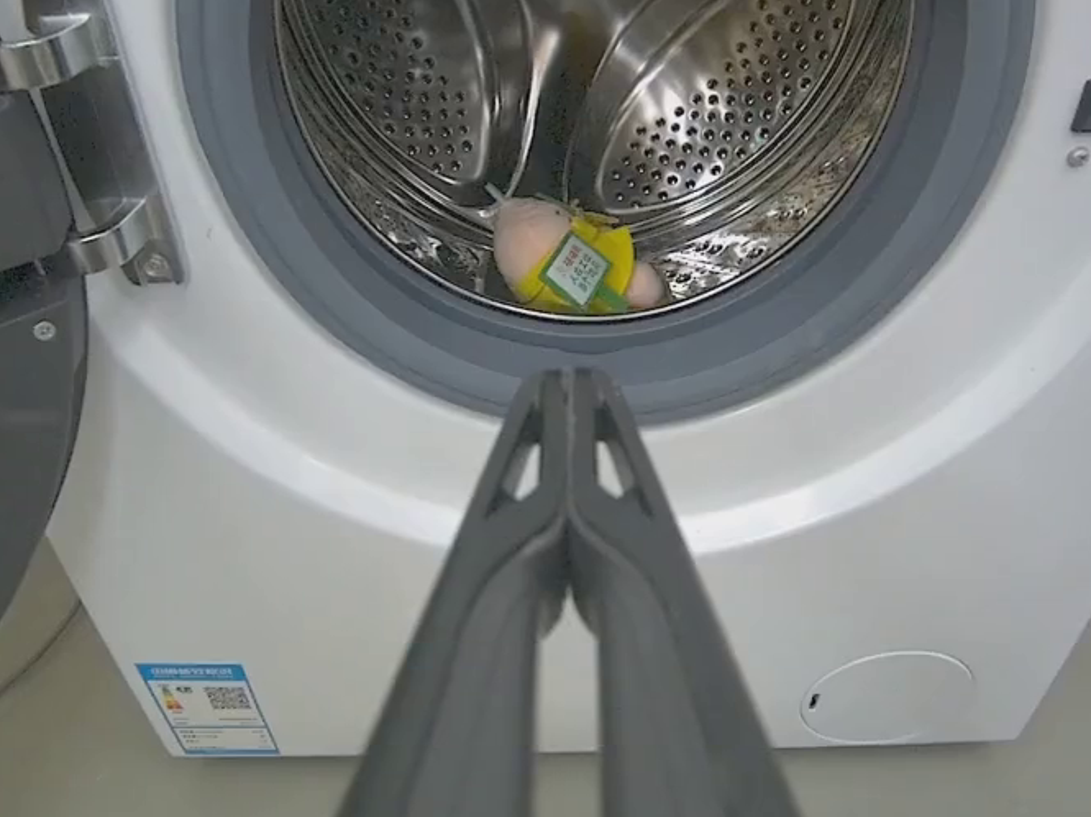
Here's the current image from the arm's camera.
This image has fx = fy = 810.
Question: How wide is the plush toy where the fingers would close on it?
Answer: 93 mm

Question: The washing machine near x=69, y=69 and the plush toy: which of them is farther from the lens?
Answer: the plush toy

